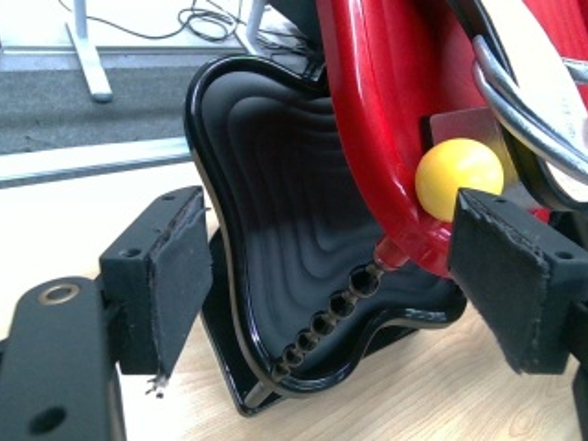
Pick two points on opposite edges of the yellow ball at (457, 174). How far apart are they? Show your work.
Real span ≈ 3.0 cm
Endpoints: (417, 198), (492, 155)
Span in pixels = √((492 - 417)² + (198 - 155)²) = 86 px
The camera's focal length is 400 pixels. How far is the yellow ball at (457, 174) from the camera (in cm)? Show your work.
Depth = focal length · real span / span in pixels = 400 · 3.0 / 86 = 14.0 cm
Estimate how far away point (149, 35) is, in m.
1.74
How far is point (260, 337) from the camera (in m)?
0.32
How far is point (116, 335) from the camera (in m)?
0.07
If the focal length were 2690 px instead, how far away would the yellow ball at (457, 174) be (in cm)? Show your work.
Depth = focal length · real span / span in pixels = 2690 · 3.0 / 86 = 93.8 cm
